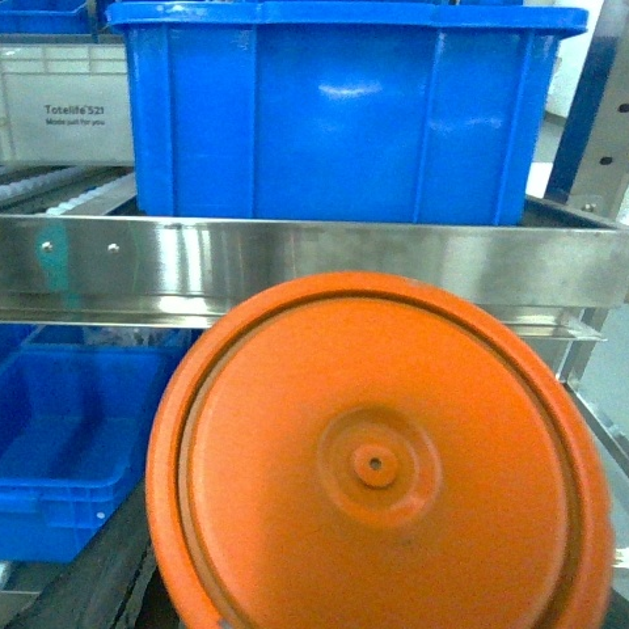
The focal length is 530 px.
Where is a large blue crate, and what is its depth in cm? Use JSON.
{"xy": [393, 112], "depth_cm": 40.2}
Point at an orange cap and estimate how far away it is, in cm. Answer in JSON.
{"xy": [371, 461], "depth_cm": 7.0}
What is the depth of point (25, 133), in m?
1.056
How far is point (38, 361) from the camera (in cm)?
109.8
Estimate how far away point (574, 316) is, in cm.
45.9
